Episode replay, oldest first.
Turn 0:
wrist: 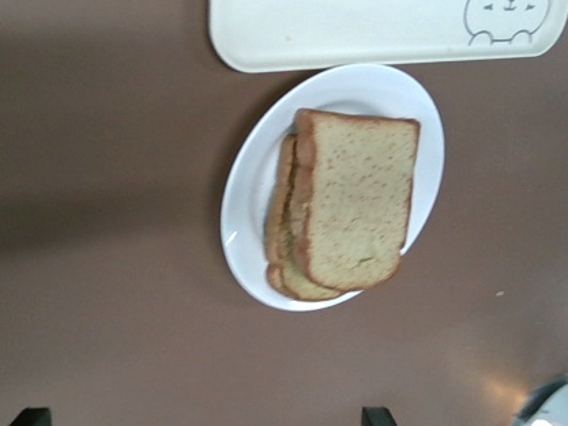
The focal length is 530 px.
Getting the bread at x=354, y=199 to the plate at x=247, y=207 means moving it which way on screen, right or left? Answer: left
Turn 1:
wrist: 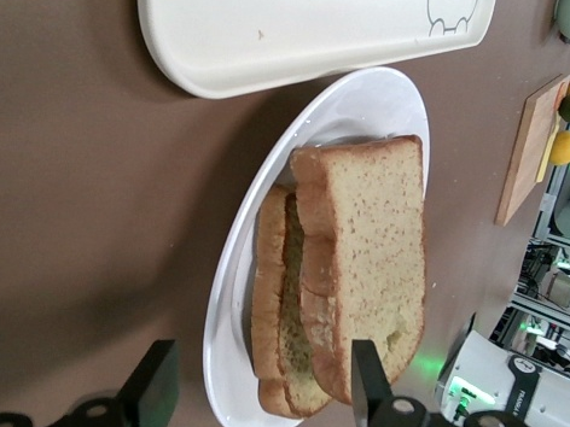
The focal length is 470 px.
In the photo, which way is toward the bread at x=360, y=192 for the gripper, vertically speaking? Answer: up
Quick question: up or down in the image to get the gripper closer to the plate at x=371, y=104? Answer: up
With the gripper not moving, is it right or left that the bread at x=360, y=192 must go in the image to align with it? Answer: left
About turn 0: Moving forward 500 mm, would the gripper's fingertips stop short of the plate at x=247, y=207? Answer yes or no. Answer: no
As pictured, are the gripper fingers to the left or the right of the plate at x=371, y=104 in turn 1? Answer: left
